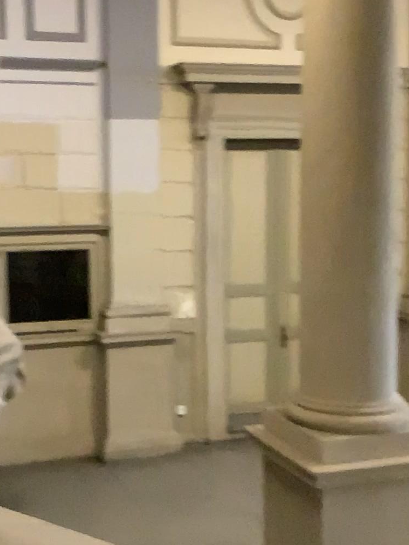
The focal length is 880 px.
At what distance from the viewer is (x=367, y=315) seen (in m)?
4.80

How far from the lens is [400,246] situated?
193 inches

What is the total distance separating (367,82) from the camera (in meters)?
4.69

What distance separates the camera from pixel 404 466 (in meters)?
4.75

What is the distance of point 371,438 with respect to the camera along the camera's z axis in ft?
15.6

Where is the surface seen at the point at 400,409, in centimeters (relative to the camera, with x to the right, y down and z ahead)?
(109, 76, 495)

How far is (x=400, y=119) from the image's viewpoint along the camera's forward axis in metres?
4.80

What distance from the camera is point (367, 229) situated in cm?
475

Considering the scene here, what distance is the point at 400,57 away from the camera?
477 cm

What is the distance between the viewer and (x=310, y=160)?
4696 millimetres
